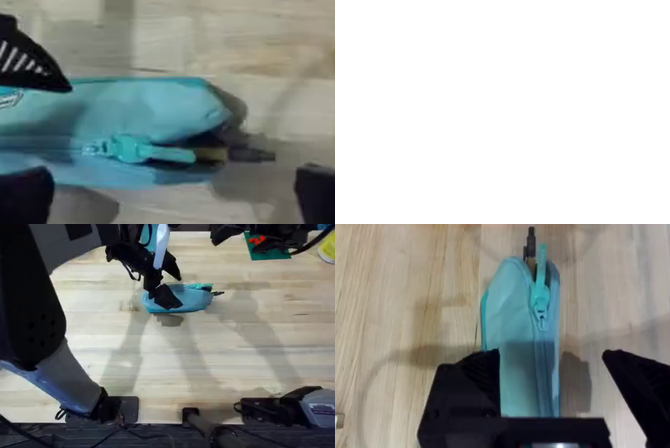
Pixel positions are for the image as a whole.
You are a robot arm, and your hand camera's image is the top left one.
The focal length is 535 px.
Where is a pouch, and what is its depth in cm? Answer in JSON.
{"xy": [91, 126], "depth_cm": 37.7}
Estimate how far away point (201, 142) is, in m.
0.374
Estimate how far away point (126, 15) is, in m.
0.447
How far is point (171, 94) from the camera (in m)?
0.388
